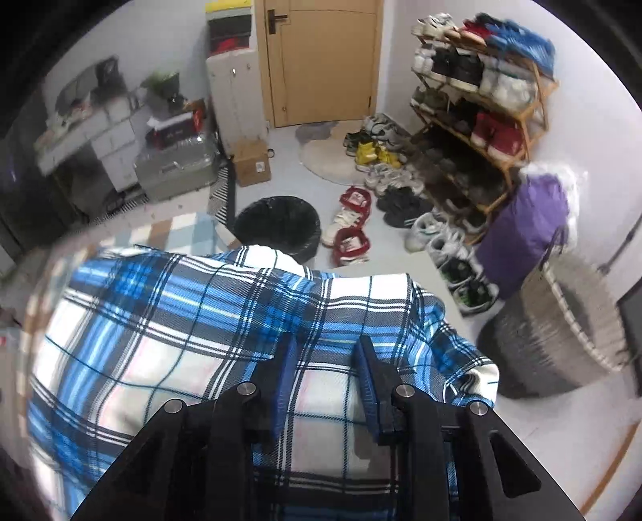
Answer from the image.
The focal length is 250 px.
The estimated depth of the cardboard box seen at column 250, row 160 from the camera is 1.076 metres.
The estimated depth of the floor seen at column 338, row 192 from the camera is 1.124 metres.
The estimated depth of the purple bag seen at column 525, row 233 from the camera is 0.600 metres.
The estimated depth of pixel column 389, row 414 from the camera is 0.066 metres.
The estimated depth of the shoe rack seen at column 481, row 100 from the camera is 0.539 metres.
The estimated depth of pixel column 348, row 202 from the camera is 1.012 metres.
